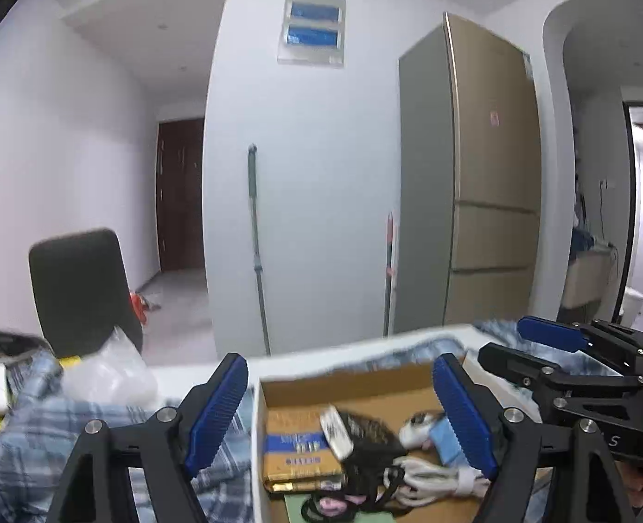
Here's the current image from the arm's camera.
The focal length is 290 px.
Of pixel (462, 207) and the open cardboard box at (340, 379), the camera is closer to the open cardboard box at (340, 379).
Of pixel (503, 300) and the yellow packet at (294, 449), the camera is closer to the yellow packet at (294, 449).
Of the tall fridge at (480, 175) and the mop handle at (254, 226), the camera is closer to the tall fridge.
